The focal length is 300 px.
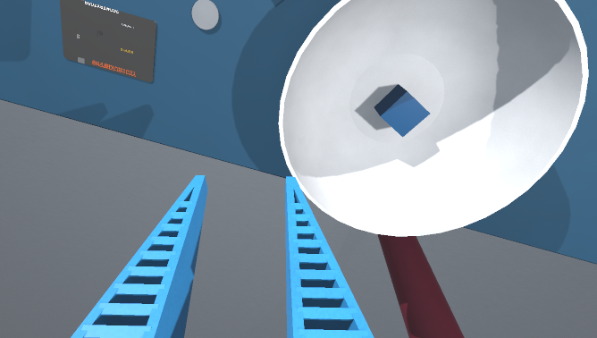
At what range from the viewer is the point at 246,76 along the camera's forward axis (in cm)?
26.6

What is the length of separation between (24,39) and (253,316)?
135.1 centimetres

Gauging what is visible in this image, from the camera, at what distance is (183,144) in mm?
299

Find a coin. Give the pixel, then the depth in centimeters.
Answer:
[205,14], 24.2 centimeters

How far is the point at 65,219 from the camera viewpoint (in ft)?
3.725

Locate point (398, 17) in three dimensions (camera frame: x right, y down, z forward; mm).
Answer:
(72, -112, 229)

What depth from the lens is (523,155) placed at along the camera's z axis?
0.242 m

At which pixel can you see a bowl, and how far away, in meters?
(461,68), 0.254 meters

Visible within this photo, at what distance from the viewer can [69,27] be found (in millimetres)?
248

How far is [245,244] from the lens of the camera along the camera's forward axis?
1158mm

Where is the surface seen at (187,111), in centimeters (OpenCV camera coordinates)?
(-10.9, -5.6, 28.2)

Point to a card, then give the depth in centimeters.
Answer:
(108, 38), 25.2 centimeters

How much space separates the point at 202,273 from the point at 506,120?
4.057ft

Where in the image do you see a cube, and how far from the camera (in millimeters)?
(401, 110), 247 millimeters

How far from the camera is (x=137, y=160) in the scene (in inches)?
39.46

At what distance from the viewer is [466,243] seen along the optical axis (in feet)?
3.663

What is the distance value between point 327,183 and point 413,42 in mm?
132

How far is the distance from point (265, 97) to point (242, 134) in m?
0.044
